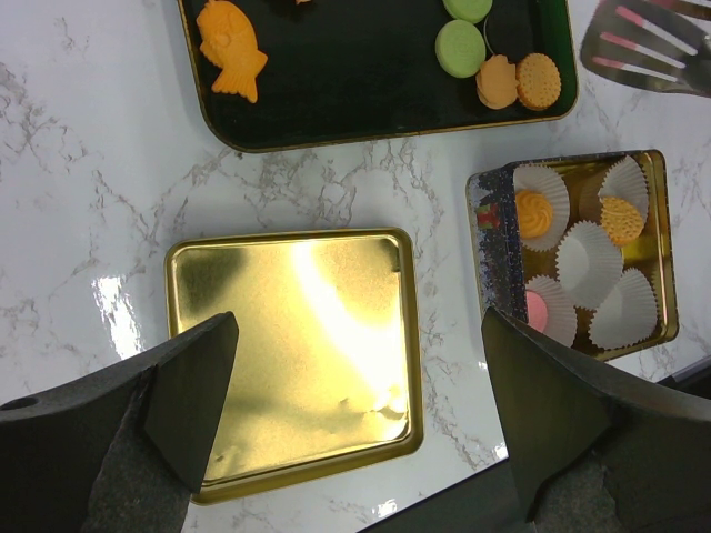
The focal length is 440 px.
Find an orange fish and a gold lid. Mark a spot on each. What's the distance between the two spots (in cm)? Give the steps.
Orange fish: pixel (230, 47), depth ≈ 27.6 cm
Gold lid: pixel (290, 355), depth ≈ 31.0 cm
Difference in the image plane ≈ 20.7 cm
Depth difference = 31.0 − 27.6 = 3.4 cm
Distance = √(difference in the image plane² + depth difference²) = √(20.7² + 3.4²) = 21.0 cm
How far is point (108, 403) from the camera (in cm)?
7.6
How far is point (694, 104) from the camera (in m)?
0.469
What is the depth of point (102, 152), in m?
0.267
